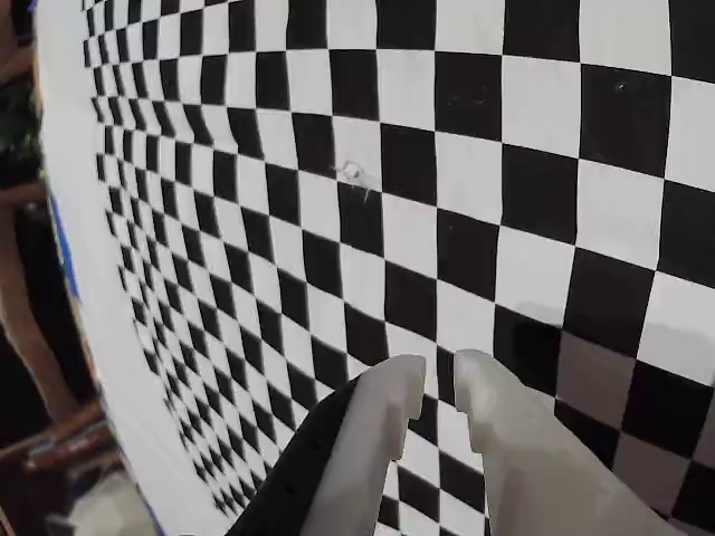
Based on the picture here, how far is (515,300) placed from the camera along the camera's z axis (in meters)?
0.147

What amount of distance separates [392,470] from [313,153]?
0.379 ft

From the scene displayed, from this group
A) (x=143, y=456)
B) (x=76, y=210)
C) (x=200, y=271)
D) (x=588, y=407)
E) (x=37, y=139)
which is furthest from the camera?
(x=37, y=139)

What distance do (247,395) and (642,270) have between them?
21.9 cm

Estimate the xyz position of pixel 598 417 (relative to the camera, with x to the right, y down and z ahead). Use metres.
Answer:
(0.048, 0.037, 0.139)

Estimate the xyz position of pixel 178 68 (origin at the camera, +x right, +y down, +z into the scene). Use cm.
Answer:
(-9.5, -8.3, 23.4)

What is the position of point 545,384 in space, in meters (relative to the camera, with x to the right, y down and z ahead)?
(0.036, 0.030, 0.148)

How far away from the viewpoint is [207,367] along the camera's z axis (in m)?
0.319

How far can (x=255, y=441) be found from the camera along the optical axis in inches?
11.82

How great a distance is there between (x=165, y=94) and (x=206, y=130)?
3.8 cm

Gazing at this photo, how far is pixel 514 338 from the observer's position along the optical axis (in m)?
0.151

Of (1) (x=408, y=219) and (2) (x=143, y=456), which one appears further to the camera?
(2) (x=143, y=456)

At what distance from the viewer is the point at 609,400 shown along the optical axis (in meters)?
0.135

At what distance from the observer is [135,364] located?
17.57 inches

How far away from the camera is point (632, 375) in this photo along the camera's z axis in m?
0.128

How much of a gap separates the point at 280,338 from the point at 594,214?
0.151m

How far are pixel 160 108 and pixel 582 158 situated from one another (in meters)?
0.214

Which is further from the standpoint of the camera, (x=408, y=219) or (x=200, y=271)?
(x=200, y=271)

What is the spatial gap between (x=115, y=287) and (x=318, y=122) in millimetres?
310

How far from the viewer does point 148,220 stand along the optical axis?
316 mm

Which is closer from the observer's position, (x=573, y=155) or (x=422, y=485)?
(x=573, y=155)

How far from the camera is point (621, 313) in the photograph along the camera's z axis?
0.412 feet

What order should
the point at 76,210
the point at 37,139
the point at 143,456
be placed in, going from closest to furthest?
the point at 76,210 → the point at 143,456 → the point at 37,139
